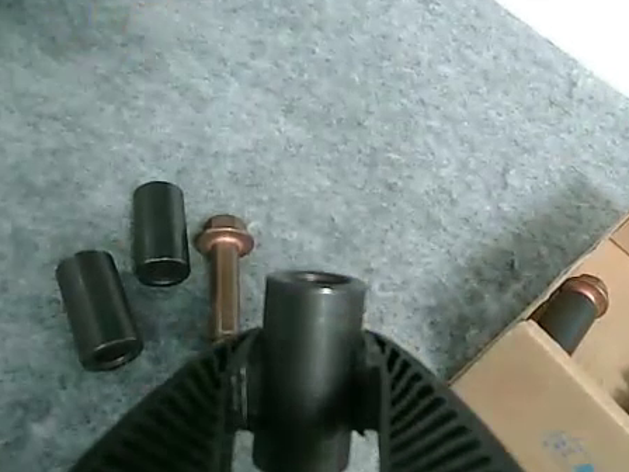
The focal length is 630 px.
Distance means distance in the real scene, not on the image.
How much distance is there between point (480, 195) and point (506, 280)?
0.049 meters

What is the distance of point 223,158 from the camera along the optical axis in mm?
261

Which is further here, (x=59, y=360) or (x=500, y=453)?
(x=59, y=360)

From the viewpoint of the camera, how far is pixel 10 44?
26.2 centimetres

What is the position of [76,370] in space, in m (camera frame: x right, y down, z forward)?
(-0.070, 0.039, 0.190)

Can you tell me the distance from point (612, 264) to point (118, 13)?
261mm

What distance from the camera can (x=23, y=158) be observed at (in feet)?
0.754

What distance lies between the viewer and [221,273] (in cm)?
21.5

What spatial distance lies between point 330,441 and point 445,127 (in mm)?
240

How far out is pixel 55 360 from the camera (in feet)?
0.624

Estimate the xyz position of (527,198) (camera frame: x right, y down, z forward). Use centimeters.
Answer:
(10.6, -1.9, 31.1)

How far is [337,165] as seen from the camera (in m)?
0.281

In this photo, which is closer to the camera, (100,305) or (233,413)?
(233,413)

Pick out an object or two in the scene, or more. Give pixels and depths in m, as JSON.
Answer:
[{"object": "bolt", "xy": [222, 274], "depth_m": 0.215}, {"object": "sleeve", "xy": [308, 370], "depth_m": 0.112}]

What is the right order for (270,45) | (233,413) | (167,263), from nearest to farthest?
(233,413) → (167,263) → (270,45)

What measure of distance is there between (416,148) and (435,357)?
0.378 ft

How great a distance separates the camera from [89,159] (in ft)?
0.783

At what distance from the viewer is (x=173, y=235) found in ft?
0.701
